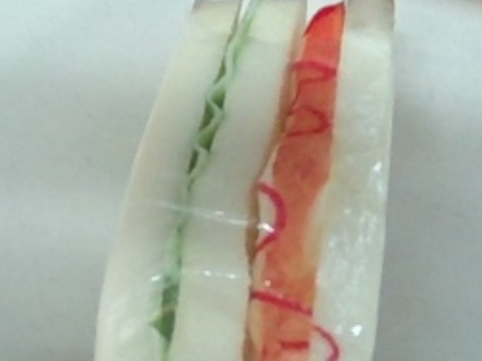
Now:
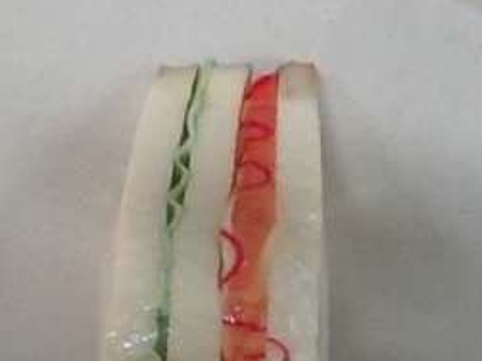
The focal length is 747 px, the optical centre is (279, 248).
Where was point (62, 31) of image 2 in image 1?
[96, 94]
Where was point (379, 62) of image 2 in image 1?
[410, 86]
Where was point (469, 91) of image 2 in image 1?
out of view
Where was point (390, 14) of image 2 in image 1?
[417, 39]
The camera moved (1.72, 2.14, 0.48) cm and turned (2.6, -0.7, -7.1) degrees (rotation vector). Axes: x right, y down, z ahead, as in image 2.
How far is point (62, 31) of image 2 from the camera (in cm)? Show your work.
In image 1: (96, 94)
Lens distortion: small
With the camera's turn undone = (96, 94) rotated by (-2.6, 0.7, 7.1) degrees = (125, 109)
Shift in y = 109 - 31 = 78 px
Pixels from centre = 109 - 248 = -139 px
Depth = (focal length * move down - pixels from centre * move ahead) / shift = (747 * 2.14 - (-139) * 0.48) / 78 = (1598.58 - (-66.72)) / 78 = 1665.3 / 78 = 21.3 cm
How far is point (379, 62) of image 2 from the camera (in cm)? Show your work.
In image 1: (410, 86)
Lens distortion: small
With the camera's turn undone = (410, 86) rotated by (-2.6, 0.7, 7.1) degrees = (435, 139)
Shift in y = 139 - 62 = 77 px
Pixels from centre = 139 - 248 = -109 px
Depth = (focal length * move down - pixels from centre * move ahead) / shift = (747 * 2.14 - (-109) * 0.48) / 77 = (1598.58 - (-52.32)) / 77 = 1650.9 / 77 = 21.4 cm
